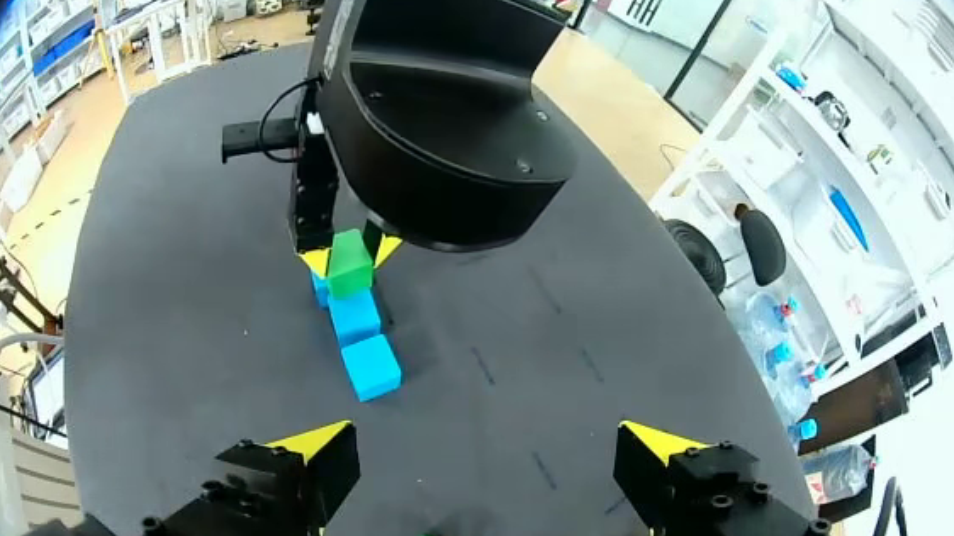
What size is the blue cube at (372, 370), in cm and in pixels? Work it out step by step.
True size: about 3.5 cm
Edges: (362, 341), (382, 394)
Apparent size = sqrt((382 - 362)^2 + (394 - 341)^2) = 57 px
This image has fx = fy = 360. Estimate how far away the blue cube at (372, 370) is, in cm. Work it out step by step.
Depth = focal length * true size / apparent size = 360 * 3.5 / 57 = 22.1 cm
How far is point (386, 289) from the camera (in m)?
0.268
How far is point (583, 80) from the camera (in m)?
2.356
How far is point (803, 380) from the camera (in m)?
0.917
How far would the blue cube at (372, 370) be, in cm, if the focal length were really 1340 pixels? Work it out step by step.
Depth = focal length * true size / apparent size = 1340 * 3.5 / 57 = 82.3 cm
